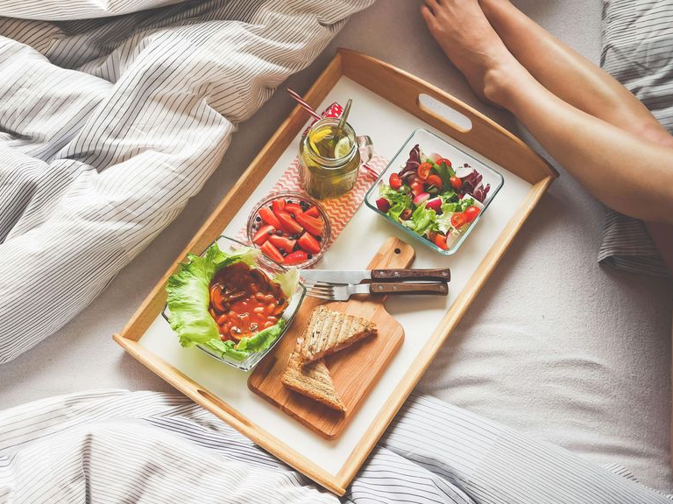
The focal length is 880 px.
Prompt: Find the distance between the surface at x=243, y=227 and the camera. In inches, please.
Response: around 49.5 inches

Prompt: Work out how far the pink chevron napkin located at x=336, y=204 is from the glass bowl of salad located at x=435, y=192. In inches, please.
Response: around 5.5 inches

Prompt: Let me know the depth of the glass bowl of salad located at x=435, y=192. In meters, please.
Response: around 1.226 meters

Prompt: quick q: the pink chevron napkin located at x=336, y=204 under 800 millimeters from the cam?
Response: no

